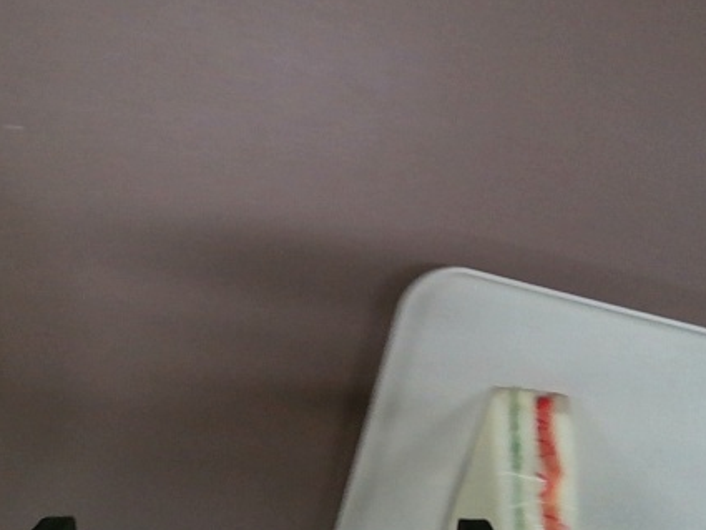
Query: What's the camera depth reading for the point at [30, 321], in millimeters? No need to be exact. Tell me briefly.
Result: Close to 382 mm.
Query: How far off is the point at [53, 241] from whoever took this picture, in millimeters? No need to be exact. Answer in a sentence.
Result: The camera is 376 mm from the point at [53, 241].
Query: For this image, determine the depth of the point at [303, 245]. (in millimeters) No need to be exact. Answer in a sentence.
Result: I'd estimate 389 mm.
